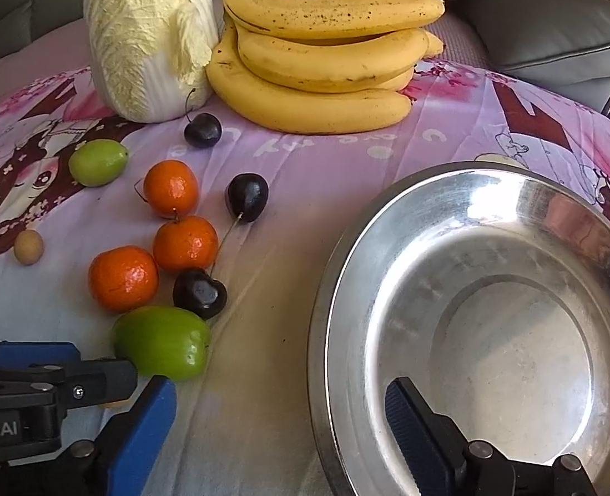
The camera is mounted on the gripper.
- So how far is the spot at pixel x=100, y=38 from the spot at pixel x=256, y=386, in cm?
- 25 centimeters
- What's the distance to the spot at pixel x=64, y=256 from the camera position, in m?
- 0.19 meters
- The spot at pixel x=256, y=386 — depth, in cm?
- 14 centimeters
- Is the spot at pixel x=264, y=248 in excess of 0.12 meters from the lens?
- Yes
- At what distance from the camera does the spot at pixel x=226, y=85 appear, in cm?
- 24 centimeters
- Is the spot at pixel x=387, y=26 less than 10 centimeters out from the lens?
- No
